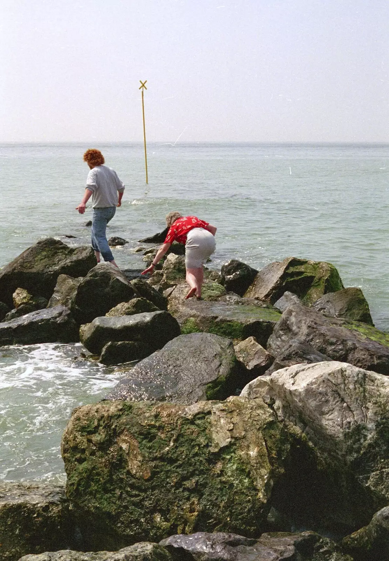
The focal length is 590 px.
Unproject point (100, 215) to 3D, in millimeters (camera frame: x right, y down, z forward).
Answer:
(-1691, -1168, 10648)

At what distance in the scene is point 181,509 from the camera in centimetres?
384

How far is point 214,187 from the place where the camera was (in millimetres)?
37500

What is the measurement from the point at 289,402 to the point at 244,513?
3.38 feet

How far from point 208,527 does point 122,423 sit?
91cm

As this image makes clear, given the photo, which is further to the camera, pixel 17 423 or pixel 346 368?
pixel 17 423

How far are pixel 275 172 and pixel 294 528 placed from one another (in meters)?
52.3

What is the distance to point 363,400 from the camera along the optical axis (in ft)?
13.7

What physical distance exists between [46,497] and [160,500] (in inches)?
33.6

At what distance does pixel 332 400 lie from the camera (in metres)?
4.20

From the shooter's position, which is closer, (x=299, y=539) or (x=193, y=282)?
(x=299, y=539)

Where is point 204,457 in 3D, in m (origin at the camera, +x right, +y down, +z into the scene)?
(0.06, 1.19, 3.97)

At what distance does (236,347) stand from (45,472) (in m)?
2.75

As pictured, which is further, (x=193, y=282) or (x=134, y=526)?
(x=193, y=282)

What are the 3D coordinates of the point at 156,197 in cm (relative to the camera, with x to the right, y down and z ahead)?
(-202, -439, 3127)

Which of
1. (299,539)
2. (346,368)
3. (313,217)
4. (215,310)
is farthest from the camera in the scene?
(313,217)

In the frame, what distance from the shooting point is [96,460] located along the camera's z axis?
406 centimetres

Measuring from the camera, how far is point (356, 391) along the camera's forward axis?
423cm

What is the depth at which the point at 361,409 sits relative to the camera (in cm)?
415

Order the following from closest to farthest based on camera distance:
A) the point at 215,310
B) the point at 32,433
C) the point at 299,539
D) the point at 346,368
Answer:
the point at 299,539, the point at 346,368, the point at 32,433, the point at 215,310

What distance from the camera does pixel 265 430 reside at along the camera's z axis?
411 centimetres

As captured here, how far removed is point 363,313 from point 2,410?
5.30m

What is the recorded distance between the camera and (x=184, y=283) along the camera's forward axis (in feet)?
32.9
